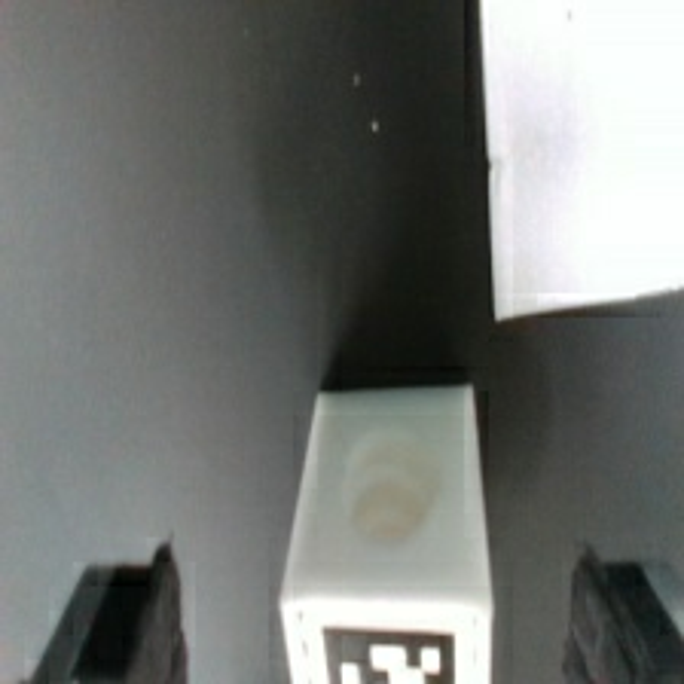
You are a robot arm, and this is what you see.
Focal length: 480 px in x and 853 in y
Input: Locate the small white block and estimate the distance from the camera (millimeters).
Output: <383, 490>, 75 mm
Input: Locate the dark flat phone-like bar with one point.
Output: I don't see the dark flat phone-like bar anywhere in the frame.
